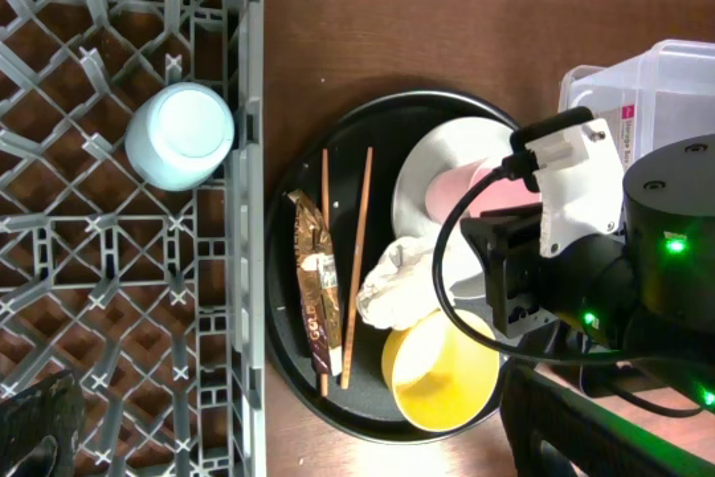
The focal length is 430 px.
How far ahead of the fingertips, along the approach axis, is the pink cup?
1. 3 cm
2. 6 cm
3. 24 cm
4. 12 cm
3

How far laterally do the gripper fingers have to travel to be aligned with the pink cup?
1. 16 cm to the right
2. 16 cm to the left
1

